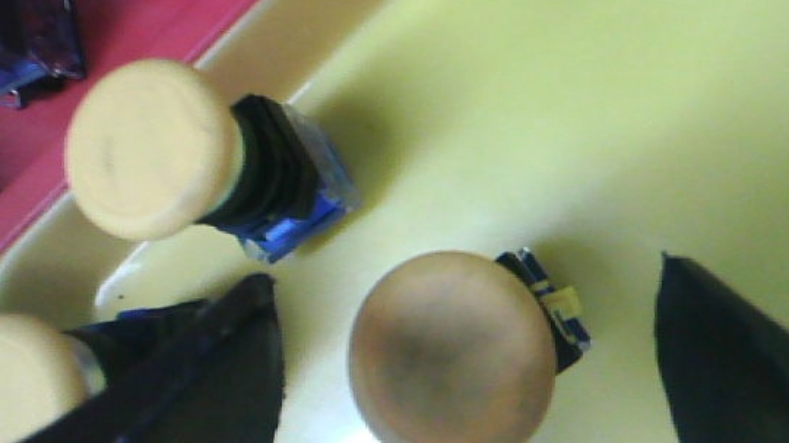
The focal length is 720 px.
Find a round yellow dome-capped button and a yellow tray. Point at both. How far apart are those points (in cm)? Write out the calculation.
Round yellow dome-capped button: pixel (154, 148), depth ≈ 14.8 cm
Yellow tray: pixel (618, 28), depth ≈ 20.9 cm
Offset across the image ≈ 11.3 cm
Depth offset = 20.9 - 14.8 = 6.1 cm
Straight-line distance = √(offset across the image² + depth offset²) = √(11.3² + 6.1²) = 12.8 cm
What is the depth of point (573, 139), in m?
0.205
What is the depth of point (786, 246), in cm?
18.6
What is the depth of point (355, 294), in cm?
21.1
